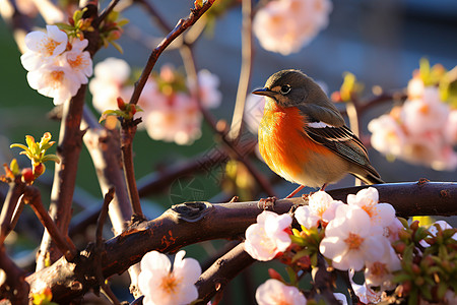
[request] What's the depth of the small bird in this frame? Round it. Answer in a sentence.
[reply] That's 0.54 meters.
[request] Give the depth of pixel column 88, row 132 relative to the camera. Round it. Tell me briefly.
[reply] Depth: 0.50 meters.
[request] If I'm looking through this camera, how far away is the blossom cluster located at column 157, row 99? Round it. Answer in a sentence.
[reply] I'd estimate 0.70 meters.
[request] How far apart are the small bird located at column 308, row 134 and the blossom cluster located at column 157, row 99 in real space, point to point? Round it. Tell me briefly.
[reply] Straight line: 0.20 meters.
[request] Report the depth value at pixel column 391, row 120. Round it. Answer in a sentence.
[reply] The depth is 0.65 meters.
[request] How far is pixel column 174, row 229 located from pixel column 391, row 120? Round it. Tell me briefly.
[reply] roughly 0.32 meters
